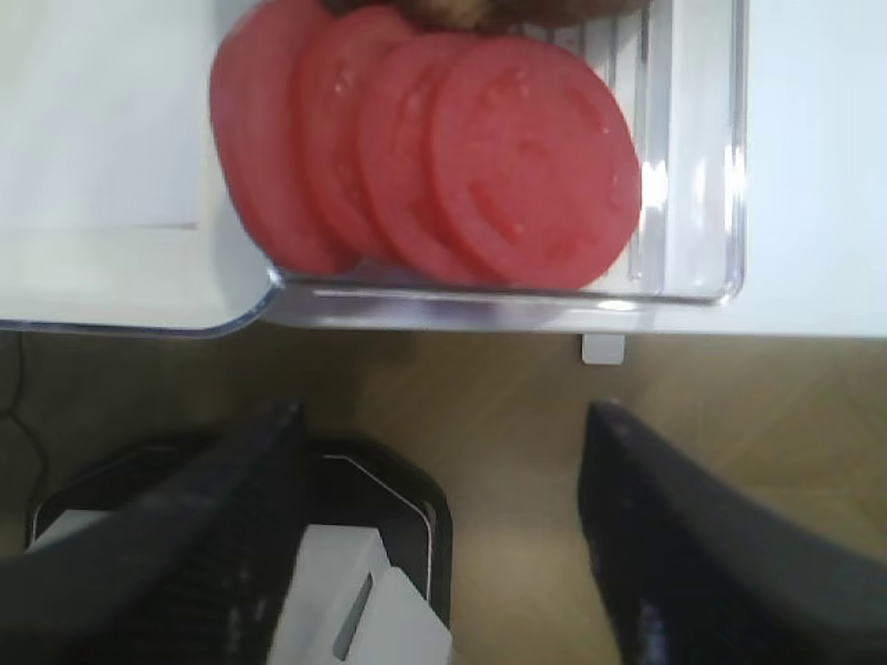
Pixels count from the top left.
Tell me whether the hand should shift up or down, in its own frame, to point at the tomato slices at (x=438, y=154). up
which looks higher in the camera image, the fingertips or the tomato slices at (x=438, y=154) the tomato slices at (x=438, y=154)
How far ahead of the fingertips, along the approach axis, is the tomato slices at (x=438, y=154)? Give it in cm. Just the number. 8.6
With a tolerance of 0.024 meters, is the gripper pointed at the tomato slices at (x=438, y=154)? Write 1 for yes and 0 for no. 0
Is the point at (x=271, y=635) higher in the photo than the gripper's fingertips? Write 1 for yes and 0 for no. 0
